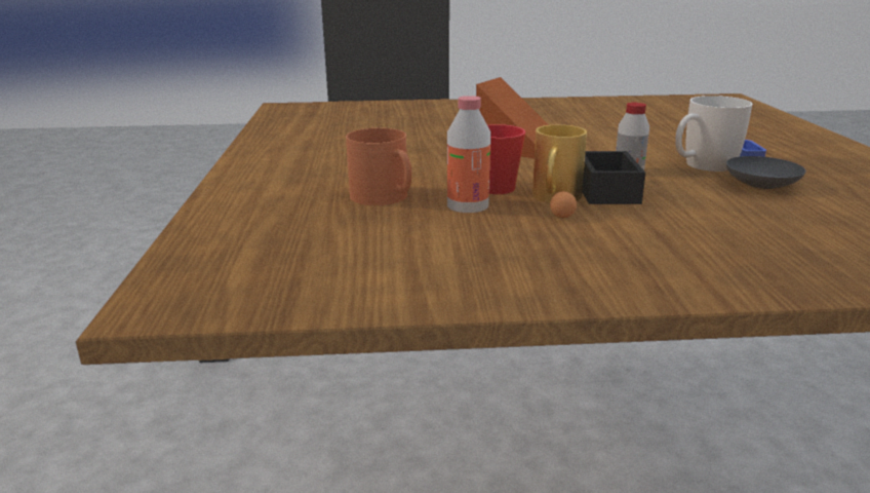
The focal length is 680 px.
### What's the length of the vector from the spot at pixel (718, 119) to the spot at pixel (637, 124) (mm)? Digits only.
132

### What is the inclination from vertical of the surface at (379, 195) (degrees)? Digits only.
0

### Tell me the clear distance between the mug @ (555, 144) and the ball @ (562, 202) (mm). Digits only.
14

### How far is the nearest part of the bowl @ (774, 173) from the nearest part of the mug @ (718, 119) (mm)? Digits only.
12

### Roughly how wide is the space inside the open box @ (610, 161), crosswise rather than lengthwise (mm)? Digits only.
61

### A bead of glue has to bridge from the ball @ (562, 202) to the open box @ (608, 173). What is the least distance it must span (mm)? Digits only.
50

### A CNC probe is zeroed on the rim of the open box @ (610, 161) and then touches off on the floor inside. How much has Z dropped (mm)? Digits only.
40

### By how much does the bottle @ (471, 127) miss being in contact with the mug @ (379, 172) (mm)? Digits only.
50

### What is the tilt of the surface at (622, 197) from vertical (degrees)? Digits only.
0

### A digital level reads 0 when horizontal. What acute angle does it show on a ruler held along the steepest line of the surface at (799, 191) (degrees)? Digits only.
0

